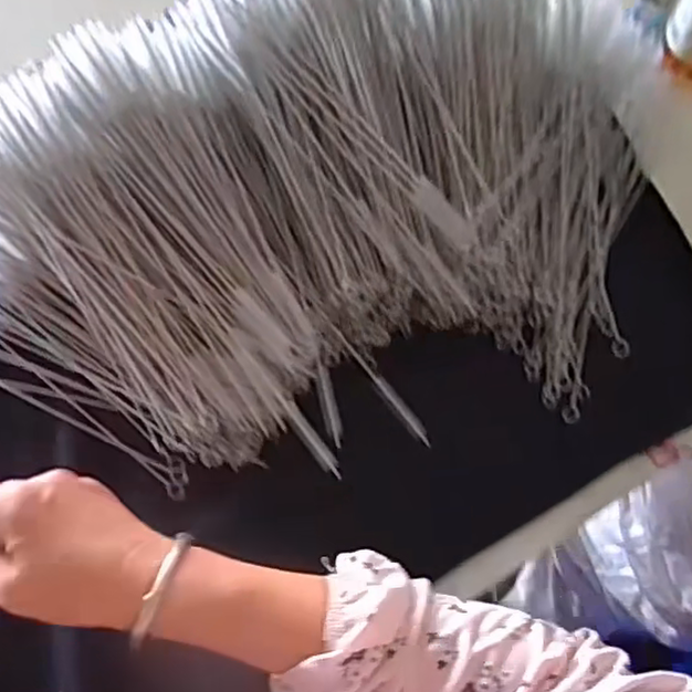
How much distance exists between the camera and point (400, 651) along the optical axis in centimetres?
31.2

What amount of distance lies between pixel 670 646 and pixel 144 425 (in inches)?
25.83

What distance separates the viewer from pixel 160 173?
50.0 cm

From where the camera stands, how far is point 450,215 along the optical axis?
20.25 inches

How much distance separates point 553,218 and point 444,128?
0.096m

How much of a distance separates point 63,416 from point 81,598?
194 mm

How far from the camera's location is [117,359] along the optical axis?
18.45 inches

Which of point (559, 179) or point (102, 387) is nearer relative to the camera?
point (102, 387)

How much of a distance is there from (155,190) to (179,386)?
12.7 centimetres

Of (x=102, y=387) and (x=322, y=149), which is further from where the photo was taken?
(x=322, y=149)

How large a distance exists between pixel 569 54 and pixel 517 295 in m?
0.176

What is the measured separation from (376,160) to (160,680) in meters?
0.367

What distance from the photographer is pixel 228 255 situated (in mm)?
489

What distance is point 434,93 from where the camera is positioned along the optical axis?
0.541 metres

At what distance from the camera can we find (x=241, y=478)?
19.45 inches

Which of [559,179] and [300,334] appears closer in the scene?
[300,334]

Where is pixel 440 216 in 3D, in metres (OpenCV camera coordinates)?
(0.060, -0.078, 0.515)

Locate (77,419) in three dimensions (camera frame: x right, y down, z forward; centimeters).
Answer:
(-17.8, 5.1, 48.1)

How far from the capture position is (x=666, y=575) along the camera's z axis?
721 millimetres

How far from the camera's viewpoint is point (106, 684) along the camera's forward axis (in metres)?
0.412

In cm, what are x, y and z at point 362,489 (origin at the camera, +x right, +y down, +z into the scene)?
(1.0, 9.8, 48.8)
